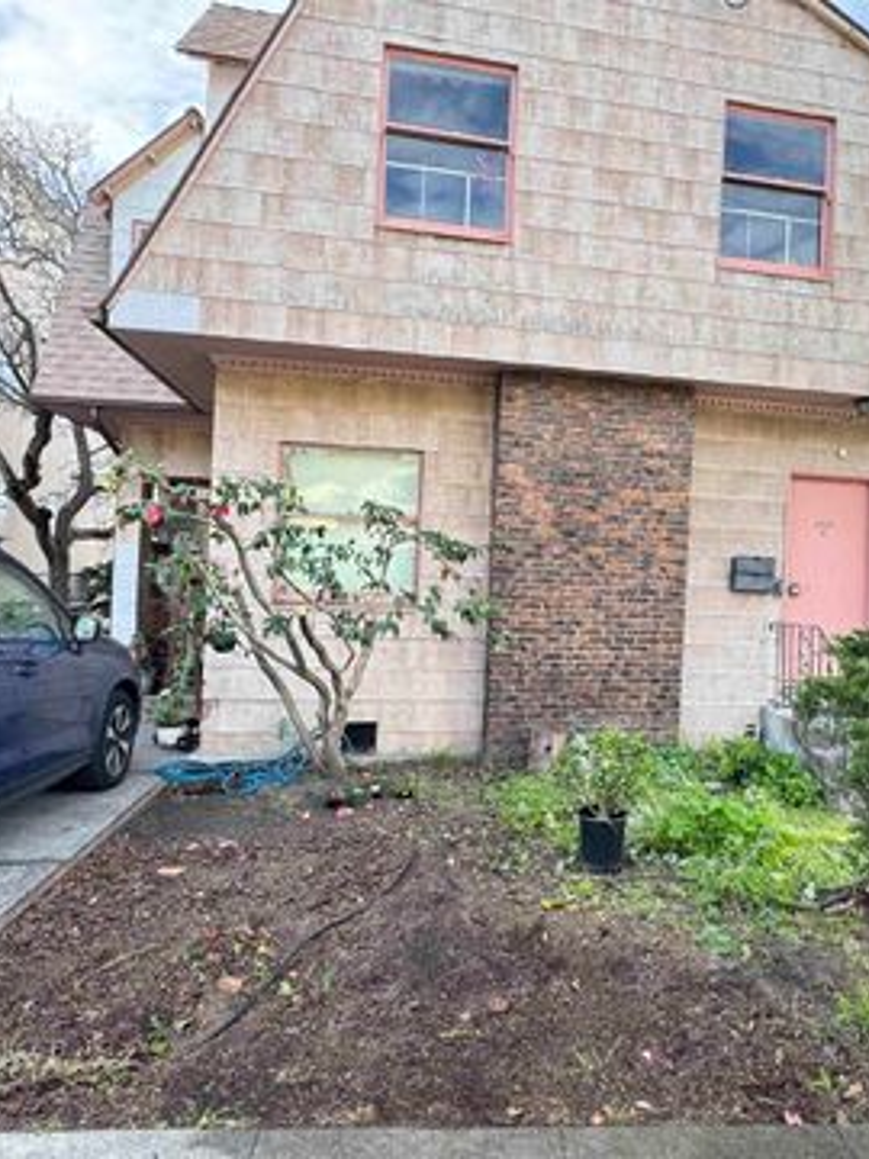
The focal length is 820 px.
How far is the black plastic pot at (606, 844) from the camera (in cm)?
451.8
